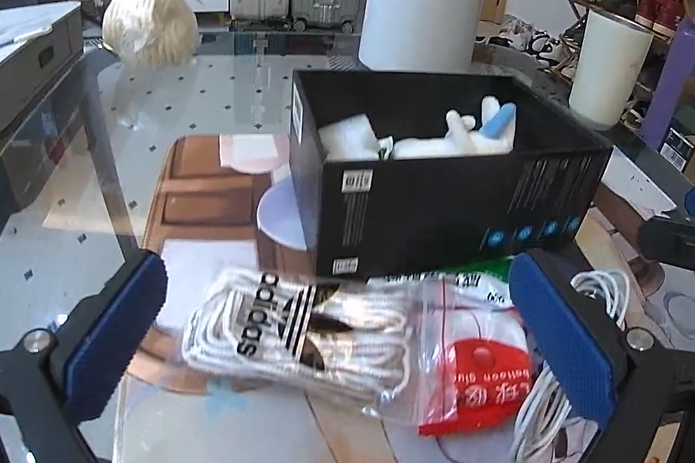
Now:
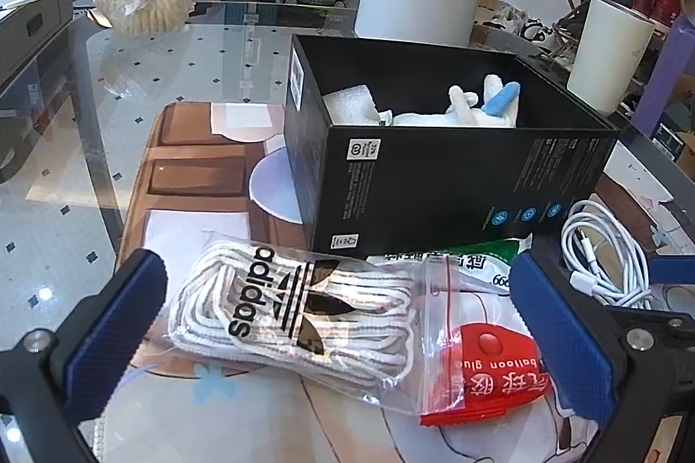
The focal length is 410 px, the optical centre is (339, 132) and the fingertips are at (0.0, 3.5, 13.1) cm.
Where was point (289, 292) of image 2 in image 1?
[292, 314]
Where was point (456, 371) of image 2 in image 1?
[450, 384]
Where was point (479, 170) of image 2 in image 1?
[473, 194]
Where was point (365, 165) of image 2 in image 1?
[359, 196]
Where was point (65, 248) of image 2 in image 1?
[83, 274]
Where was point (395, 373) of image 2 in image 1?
[392, 386]
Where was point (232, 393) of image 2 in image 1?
[242, 408]
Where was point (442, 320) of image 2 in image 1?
[438, 336]
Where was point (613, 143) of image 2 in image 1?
[606, 160]
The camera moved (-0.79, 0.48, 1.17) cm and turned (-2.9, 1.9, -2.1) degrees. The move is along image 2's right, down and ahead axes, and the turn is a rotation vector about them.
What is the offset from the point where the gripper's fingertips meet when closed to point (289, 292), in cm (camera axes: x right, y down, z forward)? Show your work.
In image 1: (292, 314)
Lens distortion: noticeable, but triangulation still works here
With the camera's turn undone = (292, 314) rotated by (2.9, -1.9, 2.1) degrees = (273, 288)
Parallax in x = 273 - 289 = -16 px
Pixels from centre = 273 - 339 = -66 px
Depth = (focal length * move right - pixels from centre * move ahead) / parallax = (410 * (-0.79) - (-66) * 1.17) / (-16) = (-323.9 - (-77.22)) / (-16) = -246.68 / (-16) = 15.4 cm
Right of the camera ≈ -2.0 cm
Down from the camera ≈ 6.4 cm
From the fingertips = (right, down, depth) - fingertips = (-2.0, 6.4, 15.4) - (0.0, 3.5, 13.1) = (-2.0, 2.9, 2.3) cm
If I closed now, would that point be between the fingertips? no
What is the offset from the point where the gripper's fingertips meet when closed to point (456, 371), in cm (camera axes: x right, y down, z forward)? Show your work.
In image 1: (450, 384)
Lens distortion: noticeable, but triangulation still works here
With the camera's turn undone = (450, 384) rotated by (2.9, -1.9, 2.1) degrees = (424, 358)
Parallax in x = 424 - 456 = -32 px
Pixels from centre = 424 - 339 = 85 px
Depth = (focal length * move right - pixels from centre * move ahead) / parallax = (410 * (-0.79) - 85 * 1.17) / (-32) = (-323.9 - 99.45) / (-32) = -423.35 / (-32) = 13.2 cm
Right of the camera ≈ 4.5 cm
Down from the camera ≈ 9.1 cm
From the fingertips = (right, down, depth) - fingertips = (4.5, 9.1, 13.2) - (0.0, 3.5, 13.1) = (4.5, 5.6, 0.1) cm
If I closed now, would that point be between the fingertips? no
